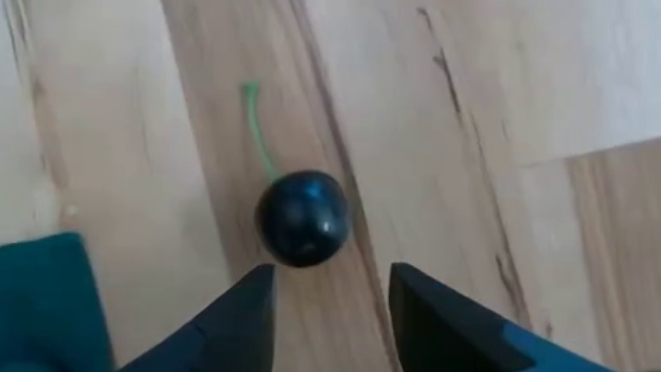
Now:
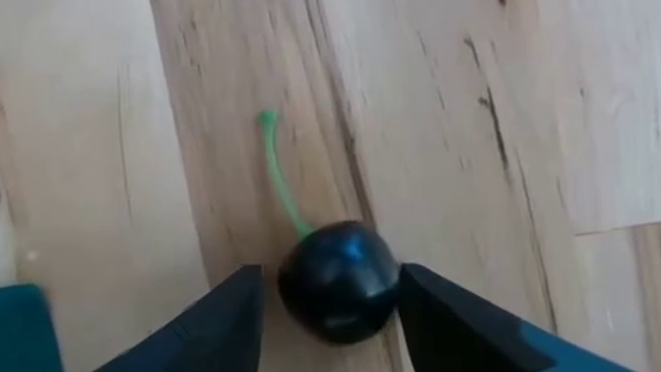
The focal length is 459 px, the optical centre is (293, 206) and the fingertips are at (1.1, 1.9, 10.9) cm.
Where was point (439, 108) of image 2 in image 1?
[401, 67]
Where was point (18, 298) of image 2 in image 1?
[62, 245]
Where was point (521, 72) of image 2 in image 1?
[467, 33]
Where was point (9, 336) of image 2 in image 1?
[56, 273]
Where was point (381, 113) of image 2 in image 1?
[352, 77]
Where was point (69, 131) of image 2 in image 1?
[98, 105]
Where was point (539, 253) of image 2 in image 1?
[490, 184]
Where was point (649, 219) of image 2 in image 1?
[581, 151]
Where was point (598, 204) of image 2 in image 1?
[537, 140]
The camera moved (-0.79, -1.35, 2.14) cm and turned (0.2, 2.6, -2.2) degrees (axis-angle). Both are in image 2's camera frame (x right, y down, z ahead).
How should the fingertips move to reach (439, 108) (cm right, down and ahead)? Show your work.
Match in image 1: (401, 67)
Lens distortion: small
With the camera's turn undone = (401, 67) rotated by (-0.2, -2.6, 2.2) degrees = (384, 74)
Shift in x = 384 - 439 = -55 px
Pixels from centre = 384 - 293 = 91 px
Depth = (focal length × move right - pixels from centre × move ahead) / shift = (459 × (-0.79) - 91 × 2.14) / (-55) = (-362.61 - 194.74) / (-55) = -557.35 / (-55) = 10.1 cm
Right of the camera = (x - centre x) × depth / focal length = (439 - 293) × 10.1 / 459 = 3.2 cm
Down from the camera = (y - centre y) × depth / focal length = (108 - 206) × 10.1 / 459 = -2.2 cm
Offset = (right, down, depth) - fingertips = (3.2, -2.2, 10.1) - (1.1, 1.9, 10.9) = (2.1, -4.1, -0.8) cm
Would closing now pinch that exact spot? no
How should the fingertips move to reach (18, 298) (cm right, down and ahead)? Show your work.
Match in image 1: (62, 245)
Lens distortion: small
With the camera's turn undone = (62, 245) rotated by (-0.2, -2.6, 2.2) degrees = (34, 238)
Shift in y = 238 - 298 = -60 px
Pixels from centre = 238 - 206 = 32 px
Depth = (focal length × move down - pixels from centre × move ahead) / shift = (459 × (-1.35) - 32 × 2.14) / (-60) = (-619.65 - 68.48) / (-60) = -688.13 / (-60) = 11.5 cm
Right of the camera = (x - centre x) × depth / focal length = (18 - 293) × 11.5 / 459 = -6.9 cm
Down from the camera = (y - centre y) × depth / focal length = (298 - 206) × 11.5 / 459 = 2.3 cm
Offset = (right, down, depth) - fingertips = (-6.9, 2.3, 11.5) - (1.1, 1.9, 10.9) = (-8.0, 0.4, 0.6) cm
Would closing now pinch that exact spot? no
